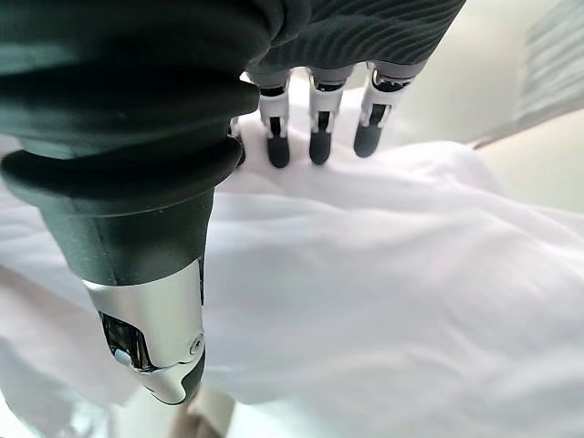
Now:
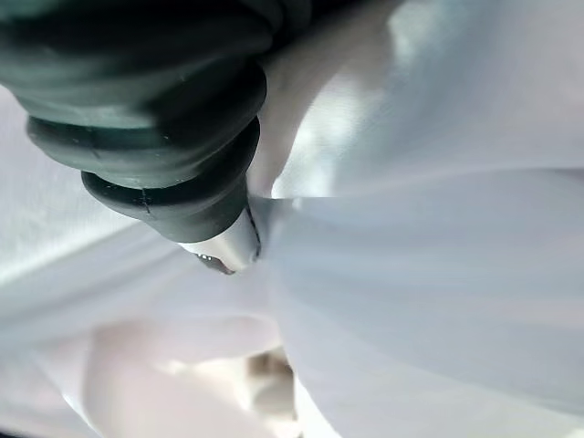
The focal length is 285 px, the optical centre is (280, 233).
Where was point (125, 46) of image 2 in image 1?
on the gripper
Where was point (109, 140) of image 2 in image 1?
on the gripper
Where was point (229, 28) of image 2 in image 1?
on the gripper
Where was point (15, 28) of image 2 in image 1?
on the gripper
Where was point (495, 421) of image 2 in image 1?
out of view
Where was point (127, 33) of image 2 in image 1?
on the gripper
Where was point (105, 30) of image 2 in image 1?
on the gripper
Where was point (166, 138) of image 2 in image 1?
on the gripper
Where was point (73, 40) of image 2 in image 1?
on the gripper
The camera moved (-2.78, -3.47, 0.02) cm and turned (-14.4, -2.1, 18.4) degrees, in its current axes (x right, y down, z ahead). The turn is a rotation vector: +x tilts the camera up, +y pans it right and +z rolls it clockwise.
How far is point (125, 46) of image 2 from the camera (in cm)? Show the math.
In image 1: it moves with the camera, so can't triangulate
Estimated depth ≈ 4.9 cm
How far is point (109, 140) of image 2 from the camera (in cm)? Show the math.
In image 1: it moves with the camera, so can't triangulate
Estimated depth ≈ 6.5 cm
